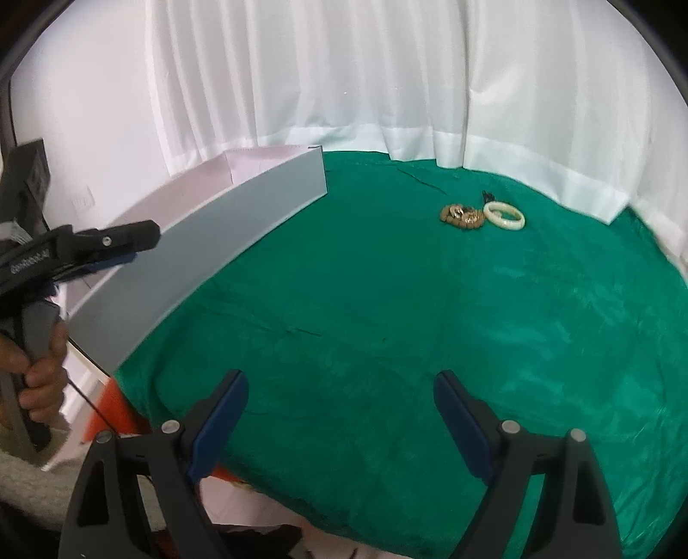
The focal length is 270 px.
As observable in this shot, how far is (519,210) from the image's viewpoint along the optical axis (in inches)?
15.36

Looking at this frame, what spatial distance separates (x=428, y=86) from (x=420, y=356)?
60.7cm

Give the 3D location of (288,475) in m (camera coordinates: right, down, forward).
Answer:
(-0.039, 0.135, 0.162)

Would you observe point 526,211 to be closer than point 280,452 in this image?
No

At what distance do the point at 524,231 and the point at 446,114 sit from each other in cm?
33.6

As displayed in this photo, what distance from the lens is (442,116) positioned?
1.547 feet

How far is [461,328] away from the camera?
23.7cm

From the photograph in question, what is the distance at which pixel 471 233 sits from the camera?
0.347 m

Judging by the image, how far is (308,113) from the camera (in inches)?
25.25

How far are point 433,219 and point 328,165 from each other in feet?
1.164

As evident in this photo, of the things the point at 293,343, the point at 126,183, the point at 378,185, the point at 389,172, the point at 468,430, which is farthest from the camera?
the point at 126,183

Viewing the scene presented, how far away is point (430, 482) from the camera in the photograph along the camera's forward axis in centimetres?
14.6

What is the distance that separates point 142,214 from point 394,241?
52.1 cm

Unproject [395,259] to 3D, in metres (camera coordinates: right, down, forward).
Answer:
(0.068, -0.046, 0.323)

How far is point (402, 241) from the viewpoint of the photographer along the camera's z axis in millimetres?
347

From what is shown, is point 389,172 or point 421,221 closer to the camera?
point 421,221

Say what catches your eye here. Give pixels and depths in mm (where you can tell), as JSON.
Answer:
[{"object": "brown bead bracelet", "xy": [462, 215]}, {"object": "green cloth", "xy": [386, 323], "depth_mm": 253}, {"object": "cream bangle", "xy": [504, 216]}, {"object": "white box", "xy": [193, 240], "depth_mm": 295}]

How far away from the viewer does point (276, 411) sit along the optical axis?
0.199 metres
